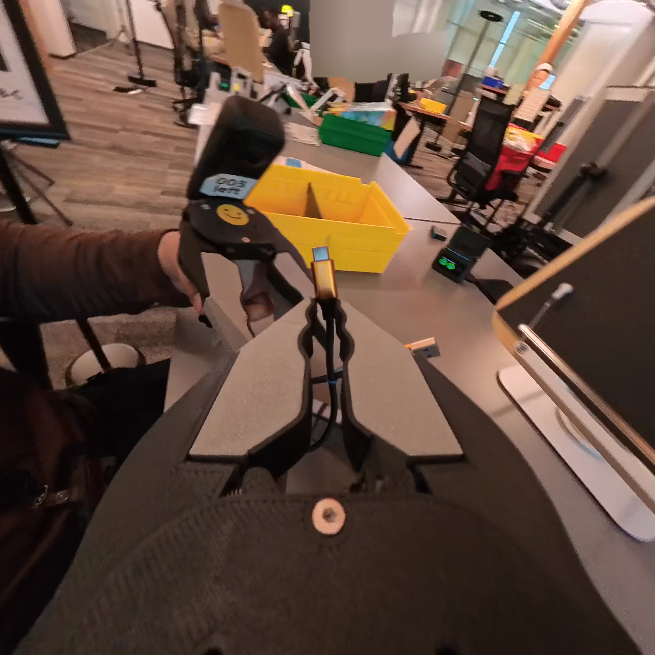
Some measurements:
(1) Which is the far one, the point at (12, 346) or the point at (453, 200)?
Solution: The point at (453, 200) sits farther back.
(2) Along the viewing direction, how far away is the point at (419, 227), in centimetres?
Solution: Depth: 75.6 cm.
(3) Estimate depth: the point at (86, 66). Report lengths in centimetres.
Solution: The depth is 393.9 cm.
(4) What's the range from the camera to the point at (445, 193), in centimetres?
Solution: Maybe 369.6 cm.
(5) Any idea how far the point at (85, 361) is from the point at (419, 227), in centimetres?
Solution: Just about 127.8 cm.
(6) quick q: the point at (331, 495) under 9.4 cm from the cam? Reply YES or NO.
Solution: YES
(7) Need depth of the point at (85, 361) from the camera. Report lengths in centimetres.
Solution: I'd say 104.9 cm.
